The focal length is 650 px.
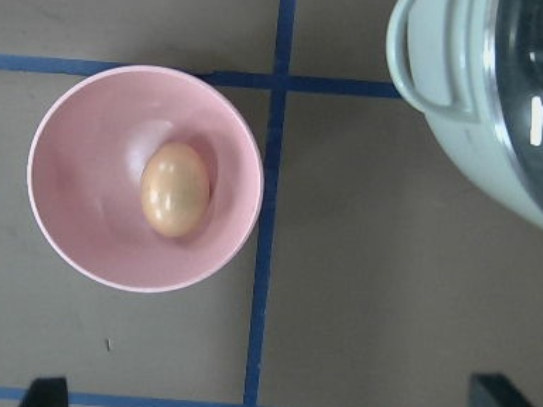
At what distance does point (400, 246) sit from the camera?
446 mm

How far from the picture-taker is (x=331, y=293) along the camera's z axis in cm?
45.3

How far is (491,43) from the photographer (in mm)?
280

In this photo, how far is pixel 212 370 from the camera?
46.7cm

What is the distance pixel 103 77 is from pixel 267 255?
0.547 ft

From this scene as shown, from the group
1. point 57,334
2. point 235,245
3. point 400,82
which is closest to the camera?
point 400,82

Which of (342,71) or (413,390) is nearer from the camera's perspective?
(342,71)

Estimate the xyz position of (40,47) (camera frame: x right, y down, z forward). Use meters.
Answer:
(-0.144, -0.097, 0.392)

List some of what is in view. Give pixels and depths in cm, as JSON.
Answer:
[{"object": "egg", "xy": [177, 187], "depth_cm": 39.4}]

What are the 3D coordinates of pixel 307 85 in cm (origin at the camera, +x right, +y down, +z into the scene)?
(2.3, -7.4, 40.9)

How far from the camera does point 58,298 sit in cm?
44.5

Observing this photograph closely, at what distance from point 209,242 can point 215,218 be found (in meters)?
0.016

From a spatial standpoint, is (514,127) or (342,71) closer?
(514,127)

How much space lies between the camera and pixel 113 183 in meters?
0.412

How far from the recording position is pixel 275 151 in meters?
0.421

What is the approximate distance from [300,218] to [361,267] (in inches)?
2.12

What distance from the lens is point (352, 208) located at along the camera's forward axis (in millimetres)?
436

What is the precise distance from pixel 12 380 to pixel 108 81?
242 millimetres
